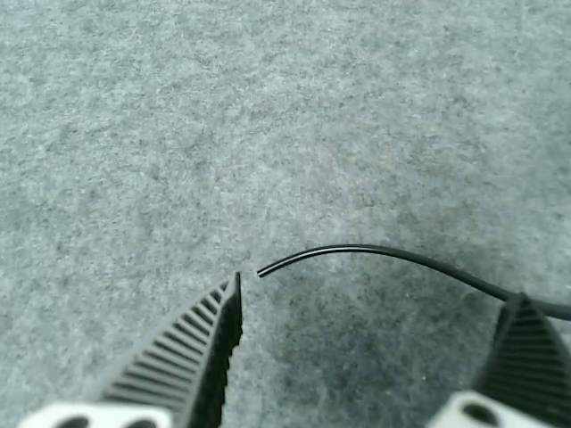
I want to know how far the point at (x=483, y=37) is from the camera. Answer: 8.6 inches
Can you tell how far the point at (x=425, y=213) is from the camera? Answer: 7.0 inches
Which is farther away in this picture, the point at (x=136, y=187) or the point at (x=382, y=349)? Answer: The point at (x=136, y=187)
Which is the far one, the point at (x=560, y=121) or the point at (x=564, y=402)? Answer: The point at (x=560, y=121)
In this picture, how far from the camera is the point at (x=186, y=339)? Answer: 3.6 inches
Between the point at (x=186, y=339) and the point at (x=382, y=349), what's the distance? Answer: 3.6 inches
